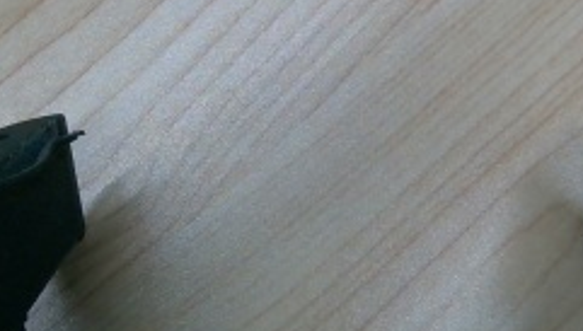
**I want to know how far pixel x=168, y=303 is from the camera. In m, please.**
approximately 0.091 metres

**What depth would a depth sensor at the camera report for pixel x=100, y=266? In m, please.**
approximately 0.094 metres

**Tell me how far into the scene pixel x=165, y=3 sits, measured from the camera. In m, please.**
approximately 0.113 metres

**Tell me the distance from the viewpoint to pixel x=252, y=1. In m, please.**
approximately 0.113 metres

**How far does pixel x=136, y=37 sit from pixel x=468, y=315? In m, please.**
approximately 0.084 metres

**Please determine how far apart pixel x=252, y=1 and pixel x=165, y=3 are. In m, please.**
approximately 0.019 metres

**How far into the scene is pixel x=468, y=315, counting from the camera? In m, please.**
approximately 0.090 metres

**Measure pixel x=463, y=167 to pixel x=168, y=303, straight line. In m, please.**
approximately 0.059 metres

